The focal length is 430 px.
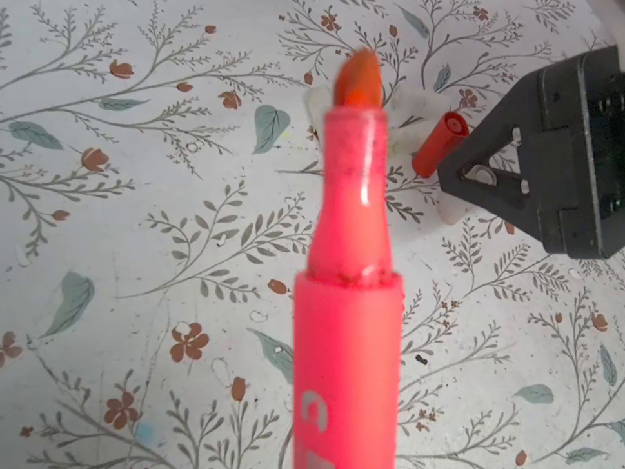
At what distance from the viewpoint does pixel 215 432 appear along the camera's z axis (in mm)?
179

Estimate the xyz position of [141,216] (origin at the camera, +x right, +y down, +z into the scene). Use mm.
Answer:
(-79, -7, 212)

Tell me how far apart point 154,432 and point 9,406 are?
52 millimetres

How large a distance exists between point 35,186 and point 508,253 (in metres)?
0.253

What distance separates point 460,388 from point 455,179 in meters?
0.105

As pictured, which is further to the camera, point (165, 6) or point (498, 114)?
point (165, 6)

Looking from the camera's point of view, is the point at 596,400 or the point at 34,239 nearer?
the point at 34,239

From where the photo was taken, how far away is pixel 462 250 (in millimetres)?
255

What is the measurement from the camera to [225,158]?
0.238m

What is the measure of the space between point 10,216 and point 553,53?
15.46 inches

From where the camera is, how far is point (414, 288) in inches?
9.23

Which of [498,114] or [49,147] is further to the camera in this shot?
[49,147]

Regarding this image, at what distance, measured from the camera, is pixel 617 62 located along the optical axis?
0.511ft

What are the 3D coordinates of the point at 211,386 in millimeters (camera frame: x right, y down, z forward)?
(-44, 62, 187)

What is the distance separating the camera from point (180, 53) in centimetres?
25.9

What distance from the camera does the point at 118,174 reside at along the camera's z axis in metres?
0.219

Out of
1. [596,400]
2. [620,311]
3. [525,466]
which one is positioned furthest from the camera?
[620,311]

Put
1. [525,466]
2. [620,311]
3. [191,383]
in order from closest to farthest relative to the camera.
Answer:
1. [191,383]
2. [525,466]
3. [620,311]

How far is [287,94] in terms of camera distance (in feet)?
0.879

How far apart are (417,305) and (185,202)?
129 mm

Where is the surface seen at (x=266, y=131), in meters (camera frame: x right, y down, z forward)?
(-0.025, -0.052, 0.252)

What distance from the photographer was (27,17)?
0.243 metres

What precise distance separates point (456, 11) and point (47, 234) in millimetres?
318
